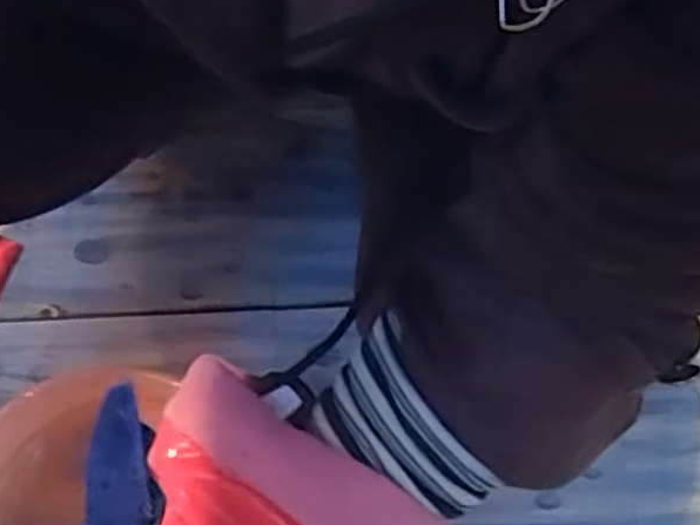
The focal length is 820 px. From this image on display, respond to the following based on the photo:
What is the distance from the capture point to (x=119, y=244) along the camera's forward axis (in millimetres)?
762

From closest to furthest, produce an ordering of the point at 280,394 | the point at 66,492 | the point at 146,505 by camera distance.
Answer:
the point at 280,394, the point at 146,505, the point at 66,492

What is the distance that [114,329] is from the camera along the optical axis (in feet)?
2.43

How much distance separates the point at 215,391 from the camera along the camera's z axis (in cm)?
35.0

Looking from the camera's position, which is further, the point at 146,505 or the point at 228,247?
the point at 228,247

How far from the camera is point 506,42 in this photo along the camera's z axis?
9.96 inches

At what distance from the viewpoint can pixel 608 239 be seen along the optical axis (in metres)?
0.29

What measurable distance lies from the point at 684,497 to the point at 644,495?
3.4 cm

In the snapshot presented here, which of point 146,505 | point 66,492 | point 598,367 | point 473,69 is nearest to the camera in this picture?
point 473,69

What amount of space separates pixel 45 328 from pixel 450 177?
0.48m

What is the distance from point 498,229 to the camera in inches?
13.59

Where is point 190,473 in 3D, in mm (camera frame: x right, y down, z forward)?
(-66, 87, 342)

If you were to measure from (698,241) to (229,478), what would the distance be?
0.643ft

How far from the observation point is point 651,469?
74.3 centimetres

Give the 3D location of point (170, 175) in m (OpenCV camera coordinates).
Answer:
(-0.171, -0.083, 0.777)

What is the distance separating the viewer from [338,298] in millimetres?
745

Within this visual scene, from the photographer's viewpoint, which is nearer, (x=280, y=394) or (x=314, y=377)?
(x=280, y=394)

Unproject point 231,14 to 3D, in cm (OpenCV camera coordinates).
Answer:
(-4.4, -9.3, 30.4)

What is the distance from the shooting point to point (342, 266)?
75.0 cm

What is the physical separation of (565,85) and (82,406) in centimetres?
57.9

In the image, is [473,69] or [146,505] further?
[146,505]

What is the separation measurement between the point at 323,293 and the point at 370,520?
421 millimetres

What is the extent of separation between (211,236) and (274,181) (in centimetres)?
7.8
